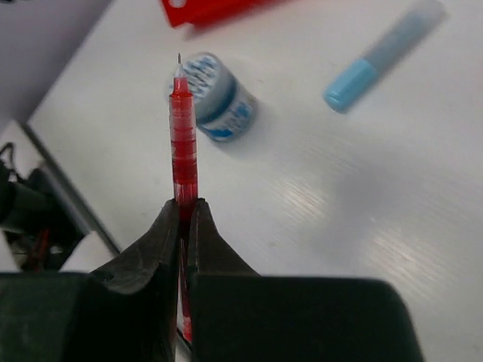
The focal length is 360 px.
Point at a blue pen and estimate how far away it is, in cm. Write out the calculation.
Position in the image: (427, 13)
Edge pixels: (330, 106), (438, 2)
Apparent size = √((438 - 330)² + (106 - 2)²) = 150 px
Physical size ≈ 12.7 cm
Depth = focal length · physical size / apparent size = 360 · 12.7 / 150 = 30.5 cm
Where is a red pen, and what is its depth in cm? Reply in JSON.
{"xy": [182, 117], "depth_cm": 13.1}
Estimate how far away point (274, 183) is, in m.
0.33
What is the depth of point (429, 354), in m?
0.22
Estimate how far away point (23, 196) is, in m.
0.46
